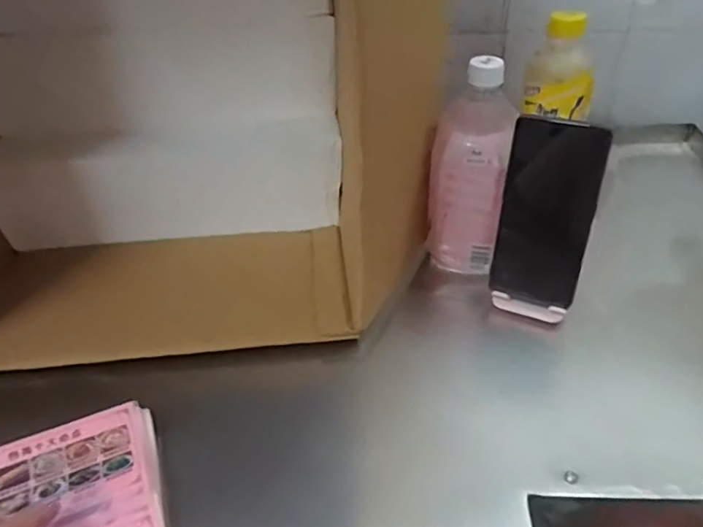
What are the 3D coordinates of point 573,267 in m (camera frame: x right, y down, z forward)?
(0.192, 0.003, 0.472)

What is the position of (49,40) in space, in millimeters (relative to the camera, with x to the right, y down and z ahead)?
(-332, -246, 621)

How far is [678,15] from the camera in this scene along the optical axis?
640mm

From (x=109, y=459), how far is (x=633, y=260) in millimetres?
499

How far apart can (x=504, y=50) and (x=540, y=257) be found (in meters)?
0.332

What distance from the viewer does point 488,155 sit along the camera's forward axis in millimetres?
474

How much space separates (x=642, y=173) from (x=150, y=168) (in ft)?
2.014

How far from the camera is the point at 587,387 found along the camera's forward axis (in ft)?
1.747

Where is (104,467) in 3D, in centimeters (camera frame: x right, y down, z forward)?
(-16.8, 13.9, 38.4)

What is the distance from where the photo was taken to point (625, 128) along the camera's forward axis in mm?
705

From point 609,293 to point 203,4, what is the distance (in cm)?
54.6

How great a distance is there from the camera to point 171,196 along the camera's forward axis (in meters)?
0.767

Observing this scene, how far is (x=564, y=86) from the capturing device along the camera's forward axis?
51.8 cm

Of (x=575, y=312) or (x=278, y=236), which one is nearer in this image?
(x=575, y=312)

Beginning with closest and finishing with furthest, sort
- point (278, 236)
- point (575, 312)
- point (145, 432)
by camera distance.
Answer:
point (145, 432), point (575, 312), point (278, 236)

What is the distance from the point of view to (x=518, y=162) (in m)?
0.461

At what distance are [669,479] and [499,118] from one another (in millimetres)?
363

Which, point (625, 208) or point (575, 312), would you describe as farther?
point (625, 208)

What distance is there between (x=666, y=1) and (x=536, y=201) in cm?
36.1

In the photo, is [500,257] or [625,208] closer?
[500,257]

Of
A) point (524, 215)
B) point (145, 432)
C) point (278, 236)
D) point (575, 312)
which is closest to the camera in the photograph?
point (145, 432)

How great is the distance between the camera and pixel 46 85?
645mm

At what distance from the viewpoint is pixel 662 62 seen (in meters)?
0.669
